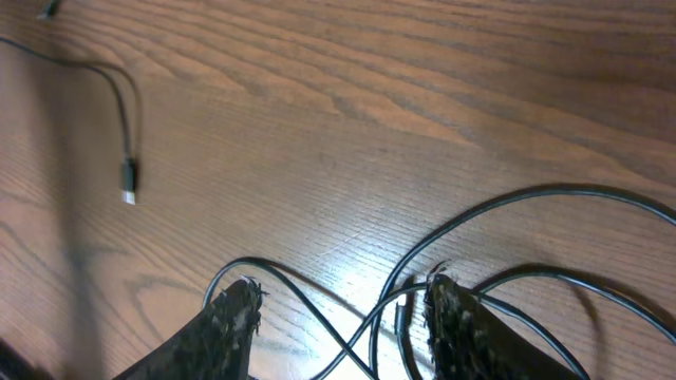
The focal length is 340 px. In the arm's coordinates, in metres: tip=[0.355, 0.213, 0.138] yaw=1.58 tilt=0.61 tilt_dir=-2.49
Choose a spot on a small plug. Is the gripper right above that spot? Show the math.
Small plug: pixel (130, 164)
Where the gripper would land: (419, 251)
Error right in the image: about -0.283 m
Error up in the image: about 0.071 m
Image right, in the arm's axes = (cos(yaw), sin(yaw)) = (cos(1.58), sin(1.58)) = (-0.009, 1.000)
Image up, in the arm's axes = (-sin(yaw), cos(yaw)) = (-1.000, -0.009)
Move = error right * image right + error up * image up = -0.283 * (-0.009, 1.000) + 0.071 * (-1.000, -0.009) = (-0.068, -0.284) m
New position = tip + move = (0.355, 0.213) + (-0.068, -0.284) = (0.287, -0.071) m
Length of the move = sqrt((-0.068)^2 + (-0.284)^2) = 0.292 m
Lined up (within 0.02 m)? 0.292 >= 0.02, so no
